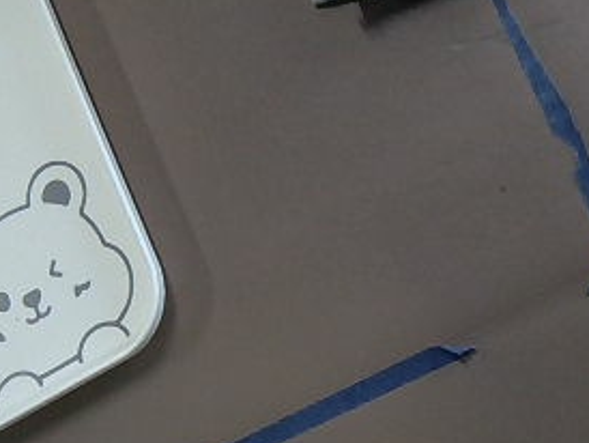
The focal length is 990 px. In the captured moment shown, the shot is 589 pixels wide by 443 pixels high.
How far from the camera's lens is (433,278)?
42.2 centimetres

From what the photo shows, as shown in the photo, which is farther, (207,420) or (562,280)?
(207,420)

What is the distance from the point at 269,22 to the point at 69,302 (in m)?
0.165

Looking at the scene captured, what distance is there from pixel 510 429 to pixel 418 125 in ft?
0.447

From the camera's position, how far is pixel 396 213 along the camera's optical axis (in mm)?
433

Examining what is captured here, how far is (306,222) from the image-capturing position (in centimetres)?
45.1

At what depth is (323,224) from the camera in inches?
17.61

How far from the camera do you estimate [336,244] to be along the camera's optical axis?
443 mm

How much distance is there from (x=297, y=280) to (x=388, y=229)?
0.048m

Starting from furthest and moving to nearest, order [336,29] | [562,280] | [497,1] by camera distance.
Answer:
1. [336,29]
2. [497,1]
3. [562,280]

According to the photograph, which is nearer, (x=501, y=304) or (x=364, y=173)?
(x=501, y=304)

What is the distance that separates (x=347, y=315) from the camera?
43.7 cm

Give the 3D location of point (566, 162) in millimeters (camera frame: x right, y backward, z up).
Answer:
(112, -404, 25)

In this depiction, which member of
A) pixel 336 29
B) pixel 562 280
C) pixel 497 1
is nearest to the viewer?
pixel 562 280

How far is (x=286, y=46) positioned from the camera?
0.467 m

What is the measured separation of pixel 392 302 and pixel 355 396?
0.146 feet

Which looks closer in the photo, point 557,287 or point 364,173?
point 557,287

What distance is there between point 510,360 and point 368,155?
110 mm

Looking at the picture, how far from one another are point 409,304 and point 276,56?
13.1 centimetres

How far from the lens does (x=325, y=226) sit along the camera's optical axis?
44.7 centimetres

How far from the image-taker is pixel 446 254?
421mm

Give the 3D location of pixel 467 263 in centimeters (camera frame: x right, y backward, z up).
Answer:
(7.3, -41.7, -1.7)

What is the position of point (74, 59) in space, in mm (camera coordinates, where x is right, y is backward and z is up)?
(-106, -513, 78)
